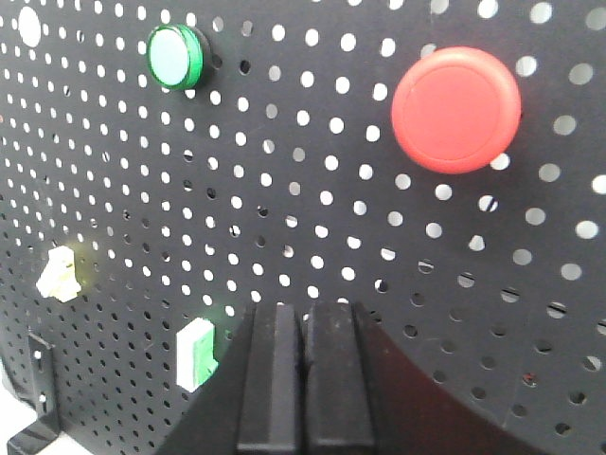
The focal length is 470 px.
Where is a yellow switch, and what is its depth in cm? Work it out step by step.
Location: (58, 283)
Edge pixels: (54, 297), (72, 251)
Span in pixels = √((72 − 54)² + (297 − 251)²) = 49 px
True span ≈ 3.4 cm
Depth = focal length × true span / span in pixels = 470 × 3.4 / 49 = 32.6 cm
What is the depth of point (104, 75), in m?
0.261
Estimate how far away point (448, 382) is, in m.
0.204
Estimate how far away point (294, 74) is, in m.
0.204
